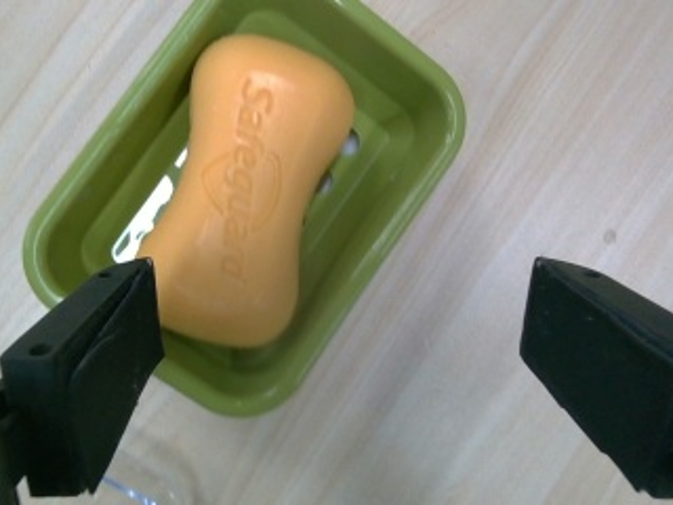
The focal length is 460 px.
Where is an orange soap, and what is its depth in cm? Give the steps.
Location: (270, 99)
Endpoints: (199, 337), (288, 45)
Size in the image = √((288 − 199)² + (337 − 45)²) = 305 px
True size ≈ 9.0 cm
Depth = focal length × true size / size in the image = 460 × 9.0 / 305 = 13.6 cm
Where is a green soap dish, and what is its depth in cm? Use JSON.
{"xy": [97, 211], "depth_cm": 14.3}
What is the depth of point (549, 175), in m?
0.187
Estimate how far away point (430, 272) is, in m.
0.181
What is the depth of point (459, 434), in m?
0.186
